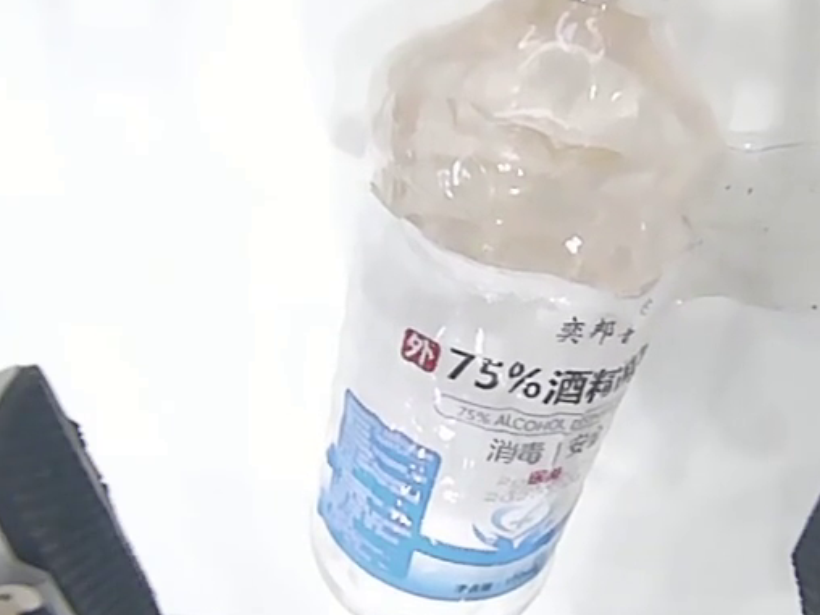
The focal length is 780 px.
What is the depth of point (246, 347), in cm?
22.5
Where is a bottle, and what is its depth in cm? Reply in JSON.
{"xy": [544, 136], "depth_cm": 12.5}
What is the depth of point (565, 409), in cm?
14.6
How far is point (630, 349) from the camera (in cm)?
14.4
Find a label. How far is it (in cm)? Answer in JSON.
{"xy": [480, 389], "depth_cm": 14.1}
